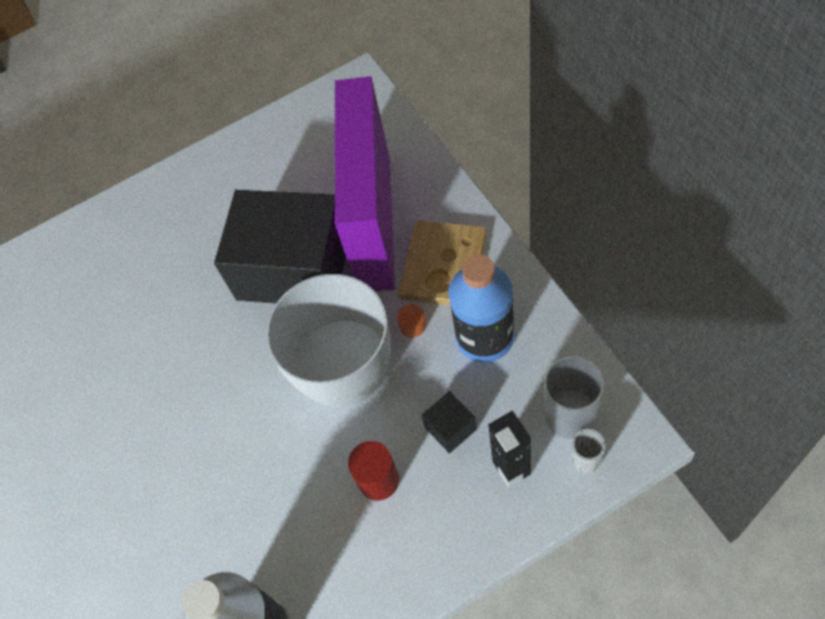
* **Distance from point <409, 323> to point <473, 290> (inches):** 5
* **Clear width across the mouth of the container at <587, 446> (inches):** 1
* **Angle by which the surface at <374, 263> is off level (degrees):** 90
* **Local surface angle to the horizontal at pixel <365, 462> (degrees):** 0
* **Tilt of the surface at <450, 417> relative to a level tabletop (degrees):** 0
